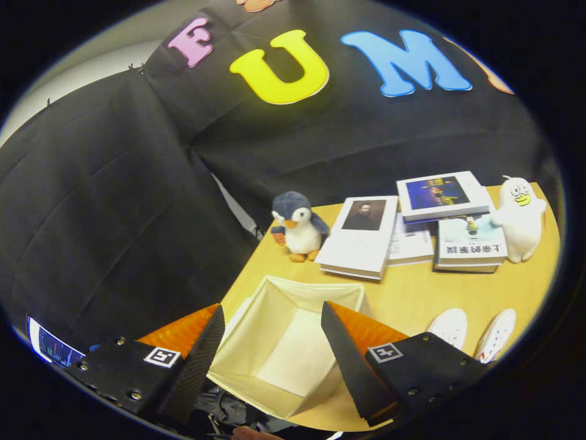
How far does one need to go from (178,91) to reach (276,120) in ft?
1.945

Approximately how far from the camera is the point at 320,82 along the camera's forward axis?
50.5cm

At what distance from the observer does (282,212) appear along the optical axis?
1.665 feet

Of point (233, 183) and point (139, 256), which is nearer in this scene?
point (139, 256)

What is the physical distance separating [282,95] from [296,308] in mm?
765

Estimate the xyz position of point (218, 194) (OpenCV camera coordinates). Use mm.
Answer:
(-423, -170, 1080)

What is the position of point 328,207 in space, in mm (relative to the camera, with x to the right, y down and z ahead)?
(146, -60, 821)

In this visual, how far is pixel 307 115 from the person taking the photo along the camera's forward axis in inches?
24.62

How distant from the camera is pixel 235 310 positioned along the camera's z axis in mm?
545

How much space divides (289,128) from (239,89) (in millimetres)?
288

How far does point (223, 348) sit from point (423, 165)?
2.605 ft

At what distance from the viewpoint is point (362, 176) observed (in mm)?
717

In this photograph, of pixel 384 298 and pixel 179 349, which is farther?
pixel 384 298

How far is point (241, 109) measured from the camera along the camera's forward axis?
2.266ft

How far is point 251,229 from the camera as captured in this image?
130.1 cm

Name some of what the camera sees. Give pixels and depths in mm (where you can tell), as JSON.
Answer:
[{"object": "penguin plush", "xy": [299, 226], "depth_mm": 534}, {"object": "white ghost-like plush", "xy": [519, 217]}, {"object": "cream fabric storage box", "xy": [296, 293], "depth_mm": 352}, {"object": "wooden table", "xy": [418, 293], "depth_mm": 346}]

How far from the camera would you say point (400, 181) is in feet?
1.747

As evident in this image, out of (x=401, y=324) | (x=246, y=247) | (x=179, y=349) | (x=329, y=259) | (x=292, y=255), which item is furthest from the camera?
(x=246, y=247)
